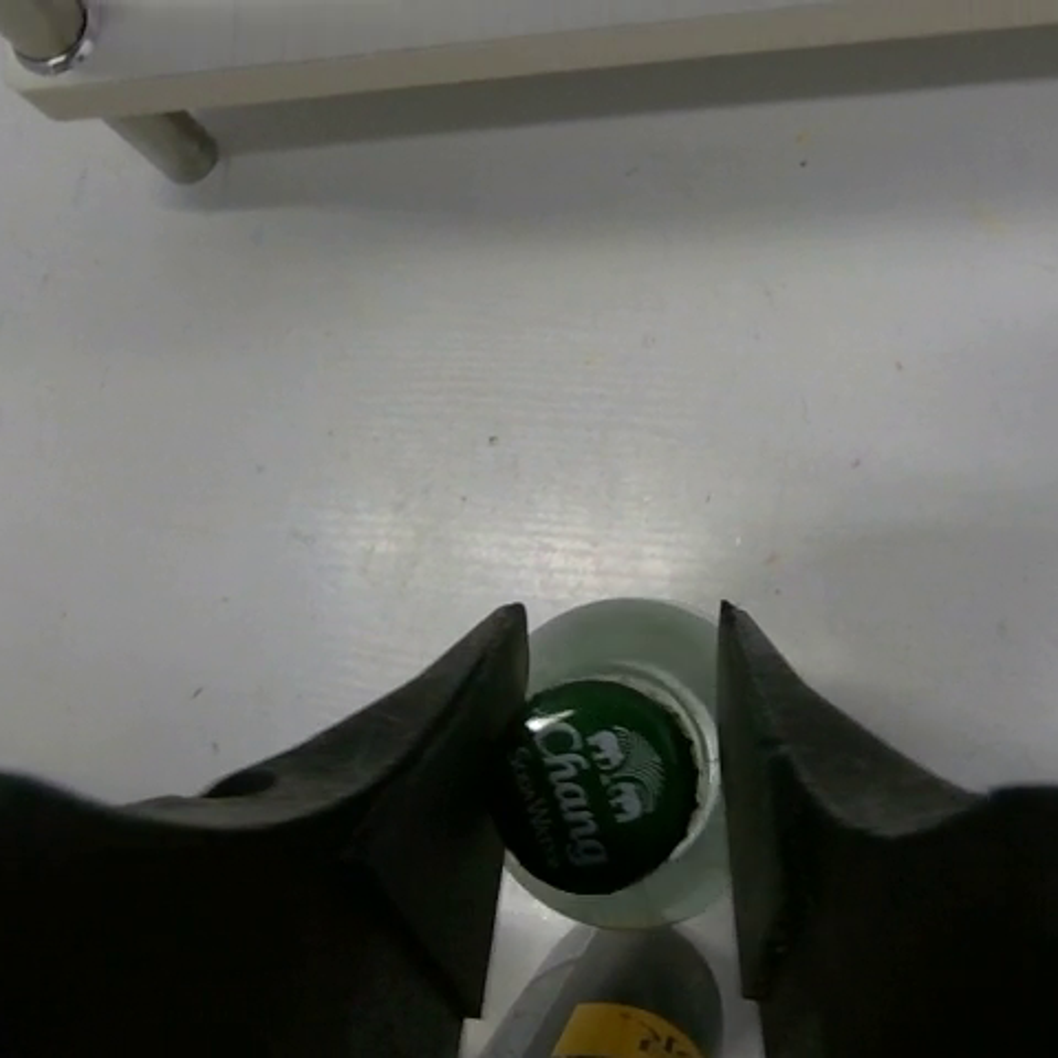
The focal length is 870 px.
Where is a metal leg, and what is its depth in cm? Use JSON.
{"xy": [65, 34], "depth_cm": 27.1}
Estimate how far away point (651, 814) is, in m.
0.12
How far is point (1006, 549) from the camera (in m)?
0.27
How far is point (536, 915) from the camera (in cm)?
26.9
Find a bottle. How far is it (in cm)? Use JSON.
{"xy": [607, 792], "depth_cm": 11.5}
